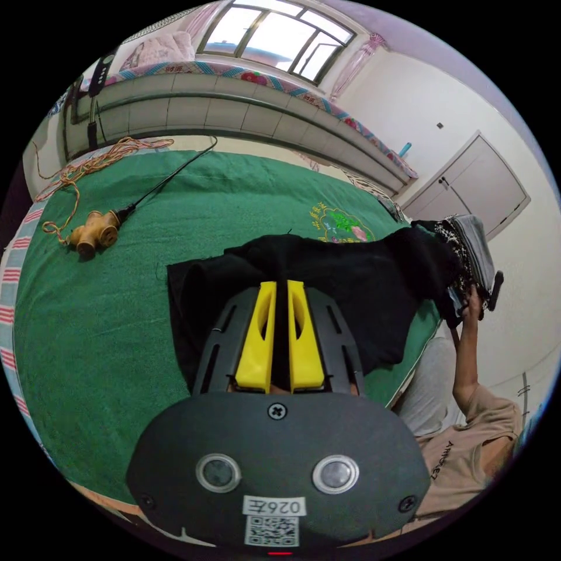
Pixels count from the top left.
The spot at pixel (163,254) and the spot at pixel (193,207): which of them is farther from the lens? Tell me briefly. Answer: The farther one is the spot at pixel (193,207).
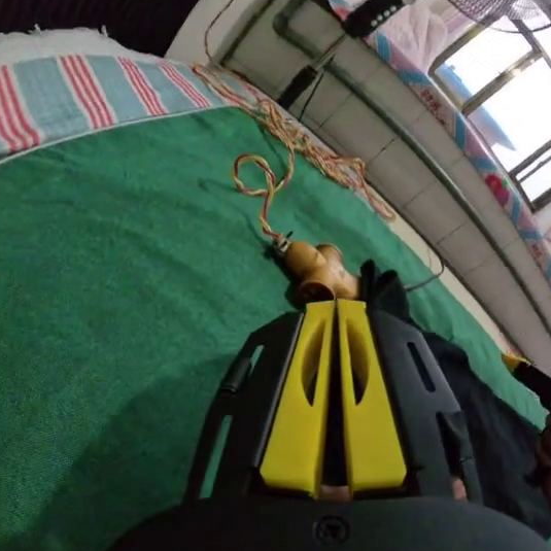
The spot at pixel (457,184) and the spot at pixel (206,257): which of them is farther from the lens? Tell me briefly. Answer: The farther one is the spot at pixel (457,184).
